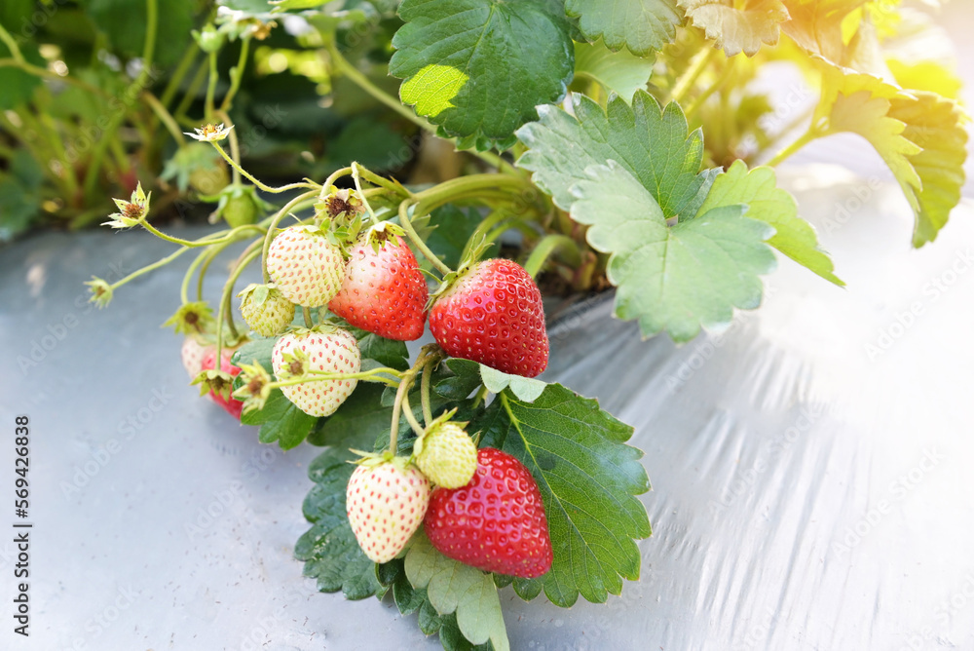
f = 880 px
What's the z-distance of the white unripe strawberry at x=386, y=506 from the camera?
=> Approximately 0.216 metres.
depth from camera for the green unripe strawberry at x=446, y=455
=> Approximately 0.215 metres.
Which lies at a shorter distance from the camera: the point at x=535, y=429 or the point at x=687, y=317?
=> The point at x=687, y=317.
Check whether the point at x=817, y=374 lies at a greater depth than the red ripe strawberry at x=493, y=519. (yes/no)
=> Yes.
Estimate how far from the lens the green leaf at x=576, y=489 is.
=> Approximately 0.248 metres.
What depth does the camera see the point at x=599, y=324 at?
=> Approximately 0.370 metres.
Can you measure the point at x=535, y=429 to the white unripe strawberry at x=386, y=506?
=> Approximately 0.056 metres.
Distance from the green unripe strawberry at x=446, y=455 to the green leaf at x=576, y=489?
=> Approximately 0.051 metres.
